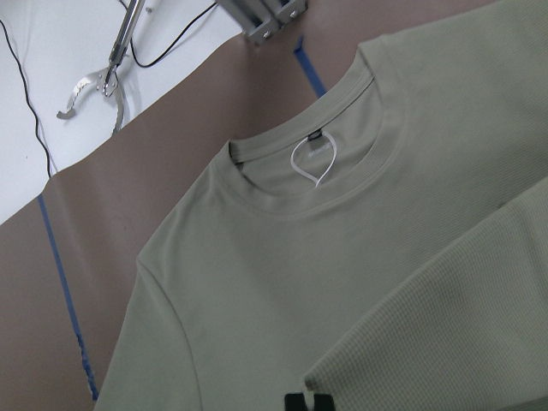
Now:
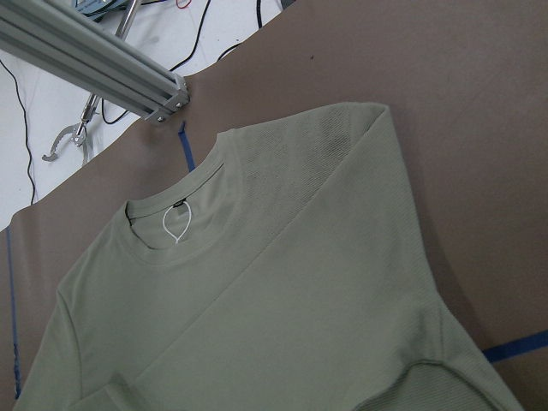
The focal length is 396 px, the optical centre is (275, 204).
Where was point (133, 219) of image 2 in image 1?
[240, 163]
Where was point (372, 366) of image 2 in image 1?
out of view
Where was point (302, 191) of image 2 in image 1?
[508, 99]
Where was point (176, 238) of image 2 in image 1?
[316, 178]
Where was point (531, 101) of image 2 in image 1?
out of view
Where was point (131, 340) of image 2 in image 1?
[264, 310]
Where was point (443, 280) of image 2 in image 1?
out of view
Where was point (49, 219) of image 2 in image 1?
[105, 178]
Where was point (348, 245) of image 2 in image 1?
out of view
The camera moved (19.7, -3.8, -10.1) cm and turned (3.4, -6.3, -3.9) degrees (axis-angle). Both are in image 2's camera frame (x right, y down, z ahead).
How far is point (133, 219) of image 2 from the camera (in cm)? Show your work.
Same point in image 1: (240, 163)
Lens distortion: small
Without the rotation = (240, 163) rotated by (-3.4, 6.3, 3.9) degrees = (286, 186)
Parallax in x = 286 − 133 = 153 px
Pixels from centre = 286 − 275 = 11 px
Depth = (focal length × move right − pixels from centre × move ahead) / parallax = (396 × 19.7 − 11 × (-10.1)) / 153 = (7801.2 − (-111.1)) / 153 = 7912.3 / 153 = 51.7 cm
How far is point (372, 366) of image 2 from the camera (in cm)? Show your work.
Same point in image 1: out of view, so can't triangulate
Depth ≈ 32.6 cm
